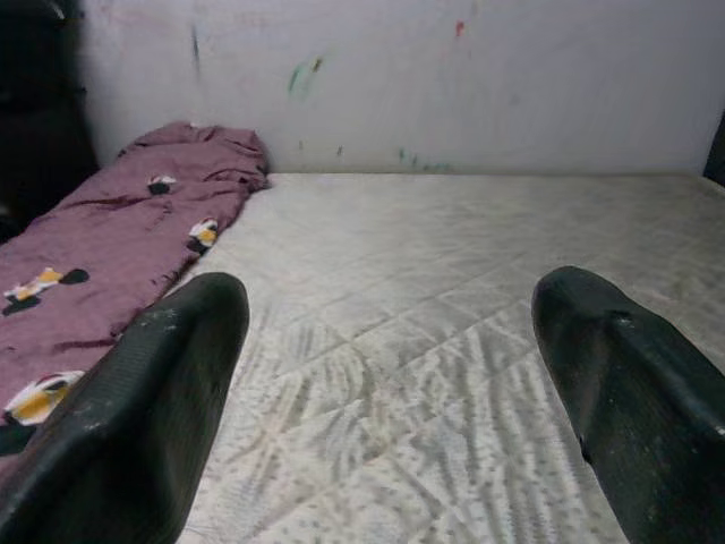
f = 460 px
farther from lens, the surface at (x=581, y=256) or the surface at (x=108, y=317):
The surface at (x=581, y=256).
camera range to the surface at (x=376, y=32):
1187 mm.
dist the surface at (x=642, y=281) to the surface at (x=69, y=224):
1176 mm.
